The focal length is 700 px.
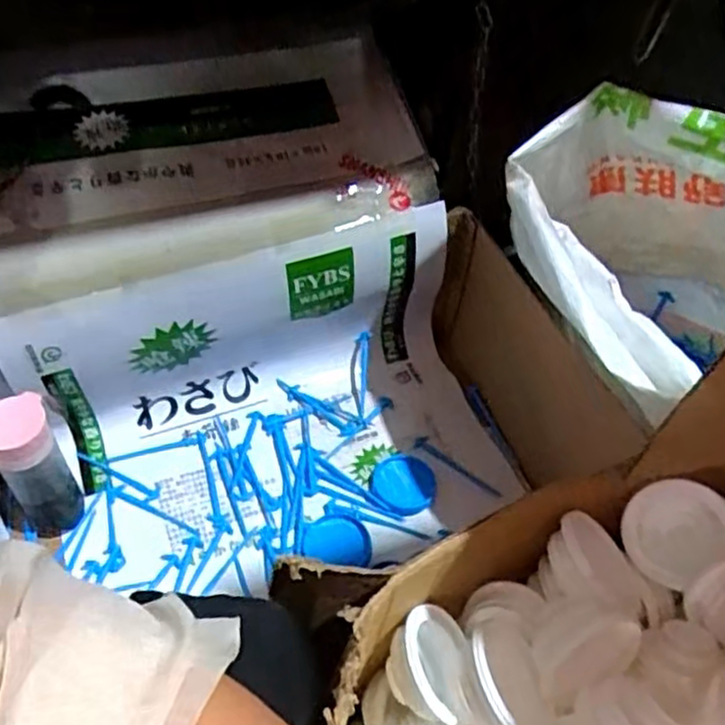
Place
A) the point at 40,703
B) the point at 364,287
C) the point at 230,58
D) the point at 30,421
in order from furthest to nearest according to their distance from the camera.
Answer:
the point at 364,287 > the point at 230,58 > the point at 30,421 > the point at 40,703

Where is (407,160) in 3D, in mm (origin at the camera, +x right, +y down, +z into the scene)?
(56, -254, 871)

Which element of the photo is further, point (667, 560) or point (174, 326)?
point (174, 326)

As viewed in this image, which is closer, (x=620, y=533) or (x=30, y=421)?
(x=620, y=533)

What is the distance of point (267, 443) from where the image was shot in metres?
0.907

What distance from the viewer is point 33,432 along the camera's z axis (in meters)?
0.678

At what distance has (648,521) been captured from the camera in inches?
20.61

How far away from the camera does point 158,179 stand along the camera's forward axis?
741mm

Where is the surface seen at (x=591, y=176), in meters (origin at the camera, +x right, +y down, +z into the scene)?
(0.288, -0.235, 0.885)

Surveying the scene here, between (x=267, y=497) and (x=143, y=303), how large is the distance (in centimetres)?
28.4

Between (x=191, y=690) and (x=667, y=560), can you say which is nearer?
(x=191, y=690)

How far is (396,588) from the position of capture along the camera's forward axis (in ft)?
1.396

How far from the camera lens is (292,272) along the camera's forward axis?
820 mm

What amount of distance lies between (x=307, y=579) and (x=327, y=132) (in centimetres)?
59.2

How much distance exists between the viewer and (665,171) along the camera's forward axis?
849mm

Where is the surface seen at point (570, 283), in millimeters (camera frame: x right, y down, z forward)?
(208, -79, 703)

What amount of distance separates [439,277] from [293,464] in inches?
12.62

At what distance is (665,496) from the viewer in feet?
1.692

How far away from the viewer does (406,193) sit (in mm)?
854

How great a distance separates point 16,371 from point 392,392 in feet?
1.623

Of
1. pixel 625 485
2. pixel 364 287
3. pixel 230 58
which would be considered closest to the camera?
pixel 625 485

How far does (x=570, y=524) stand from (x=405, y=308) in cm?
52.0

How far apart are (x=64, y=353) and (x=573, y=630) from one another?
58.9 centimetres
